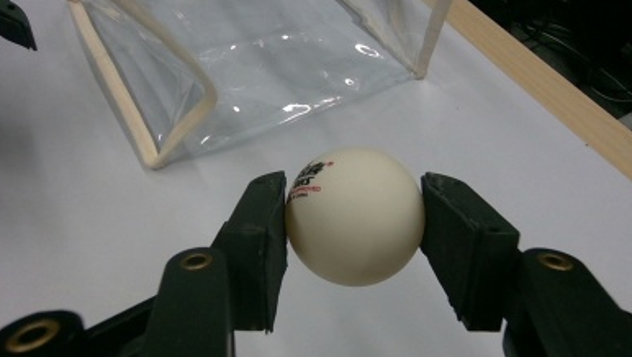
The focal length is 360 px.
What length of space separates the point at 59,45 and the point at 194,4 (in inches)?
4.77

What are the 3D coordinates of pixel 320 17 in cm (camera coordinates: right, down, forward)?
(0.4, -16.3, 36.0)

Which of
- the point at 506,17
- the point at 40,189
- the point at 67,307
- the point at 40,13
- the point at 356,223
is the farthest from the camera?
the point at 506,17

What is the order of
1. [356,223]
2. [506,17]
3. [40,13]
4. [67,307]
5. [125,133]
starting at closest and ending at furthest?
[356,223] < [67,307] < [125,133] < [40,13] < [506,17]

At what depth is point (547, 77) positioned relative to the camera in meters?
0.388

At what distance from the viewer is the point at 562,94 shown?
375 mm

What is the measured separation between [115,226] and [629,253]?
1.148ft

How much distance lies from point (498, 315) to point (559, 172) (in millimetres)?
268

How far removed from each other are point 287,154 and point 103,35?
19.4 centimetres

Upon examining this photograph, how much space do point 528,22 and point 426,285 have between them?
1.805 m

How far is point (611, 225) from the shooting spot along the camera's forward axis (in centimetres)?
26.1

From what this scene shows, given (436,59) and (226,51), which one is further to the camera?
(436,59)

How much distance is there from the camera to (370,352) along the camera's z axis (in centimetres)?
19.4

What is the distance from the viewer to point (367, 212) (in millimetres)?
72

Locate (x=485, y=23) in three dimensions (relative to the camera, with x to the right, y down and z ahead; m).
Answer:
(0.209, -0.191, 0.432)

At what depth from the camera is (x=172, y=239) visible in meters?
0.216

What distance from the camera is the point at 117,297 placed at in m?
0.195

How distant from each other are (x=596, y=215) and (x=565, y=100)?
6.29 inches

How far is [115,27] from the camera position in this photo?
1.029ft

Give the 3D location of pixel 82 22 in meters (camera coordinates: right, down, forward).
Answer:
(-0.197, -0.132, 0.304)

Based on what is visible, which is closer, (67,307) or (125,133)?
(67,307)

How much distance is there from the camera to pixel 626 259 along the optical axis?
24.6 cm
